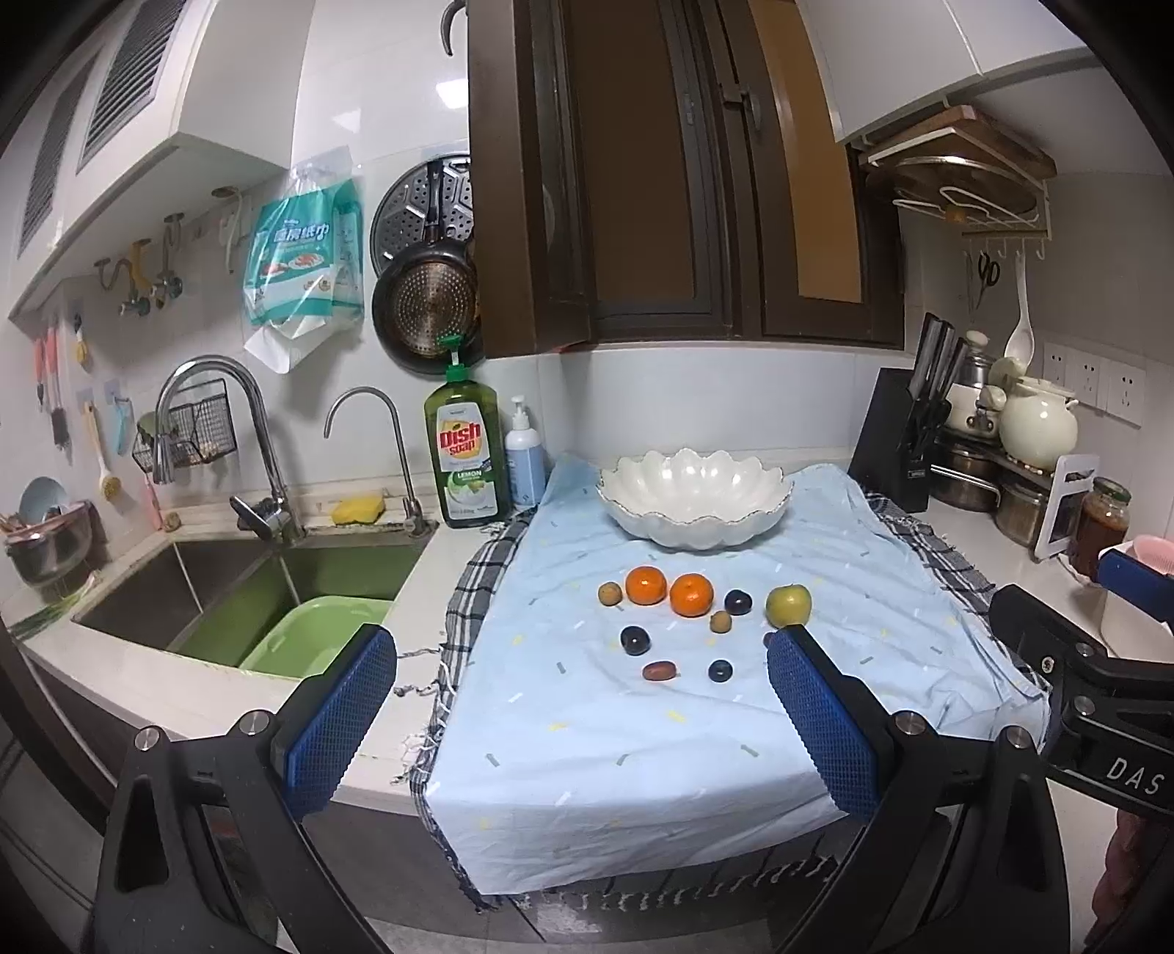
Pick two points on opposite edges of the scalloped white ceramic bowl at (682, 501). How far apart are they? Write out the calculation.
Real size ≈ 27.1 cm
Edges: (599, 492), (785, 506)
Apparent size = √((785 − 599)² + (506 − 492)²) = 187 px
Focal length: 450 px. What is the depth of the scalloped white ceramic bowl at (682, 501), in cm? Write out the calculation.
Distance from the camera = focal length × real size / apparent size = 450 × 27.1 / 187 = 65.2 cm
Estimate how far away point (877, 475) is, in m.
0.665
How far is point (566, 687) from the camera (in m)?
0.367
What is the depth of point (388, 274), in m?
0.617
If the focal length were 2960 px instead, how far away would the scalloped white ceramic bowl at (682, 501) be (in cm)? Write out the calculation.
Distance from the camera = focal length × real size / apparent size = 2960 × 27.1 / 187 = 429.0 cm
